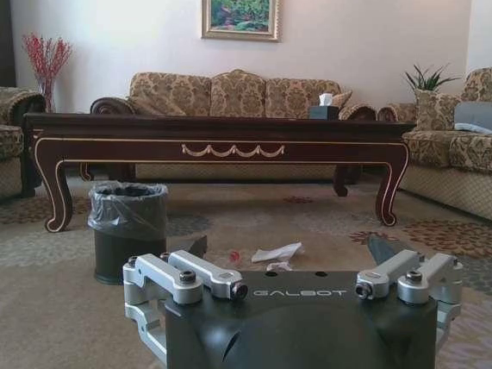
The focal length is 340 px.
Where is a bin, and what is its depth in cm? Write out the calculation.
Location: (130, 227)
Edge pixels: (93, 232), (165, 234)
Size in the image = sqrt((165 - 93)^2 + (234 - 232)^2) = 72 px
True size ≈ 20.6 cm
Depth = focal length * true size / size in the image = 340 * 20.6 / 72 = 97.3 cm
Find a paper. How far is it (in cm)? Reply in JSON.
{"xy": [276, 253], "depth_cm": 116.9}
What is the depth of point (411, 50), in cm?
369.4
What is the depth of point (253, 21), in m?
3.460
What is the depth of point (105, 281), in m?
0.997
